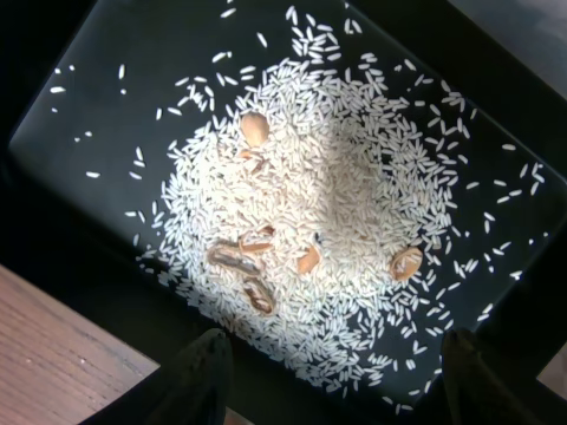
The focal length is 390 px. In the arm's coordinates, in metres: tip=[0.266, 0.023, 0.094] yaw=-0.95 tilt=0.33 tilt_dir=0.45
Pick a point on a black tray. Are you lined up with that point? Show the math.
Black tray: at (8, 220)
Where the gripper would land: (320, 256)
Gap right in the image ≈ -0.141 m
Gap up in the image ≈ 0.019 m
Image right, in the arm's axes = (cos(yaw), sin(yaw)) = (cos(-0.95), sin(-0.95)) = (0.582, -0.813)
Image up, in the arm's axes = (-sin(yaw), cos(yaw)) = (0.813, 0.582)
Move = gap right * image right + gap up * image up = -0.141 * (0.582, -0.813) + 0.019 * (0.813, 0.582) = (-0.067, 0.126) m
Target = tip + move = (0.266, 0.023) + (-0.067, 0.126) = (0.199, 0.149) m
Length of the move = sqrt((-0.067)^2 + 0.126^2) = 0.143 m
Lined up (within 0.02 m)? 0.143 >= 0.02, so no
